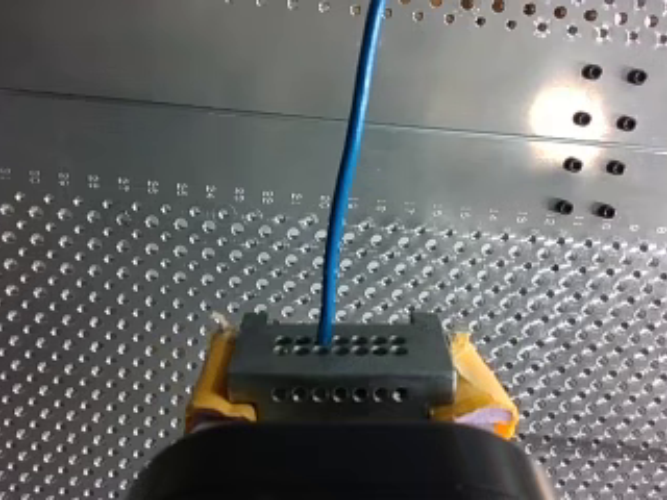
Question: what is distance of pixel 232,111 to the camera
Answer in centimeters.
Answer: 42.6cm

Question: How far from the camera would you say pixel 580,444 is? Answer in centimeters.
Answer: 49.8cm

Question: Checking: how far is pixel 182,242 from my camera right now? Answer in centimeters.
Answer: 44.8cm

